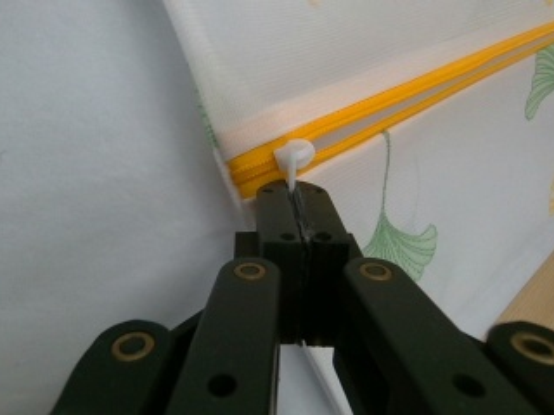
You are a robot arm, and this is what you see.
Q: Where along the depth axis is the spot at (407, 180), counting from the camera in millimetres?
A: 173 millimeters
Q: Where along the depth axis is the spot at (33, 116), counting from the camera in millimetres?
A: 103 millimeters
Q: Where along the depth axis is the spot at (199, 246), counting from the camera in millimetres?
A: 108 millimeters
Q: Where along the depth axis is the spot at (35, 303), counting from the camera in millimetres?
A: 101 millimeters
Q: Where along the depth axis is the spot at (51, 127), counting from the camera in millimetres?
A: 105 millimeters
Q: Where along the depth axis is the spot at (284, 42), counting from the camera in millimetres?
A: 133 millimeters
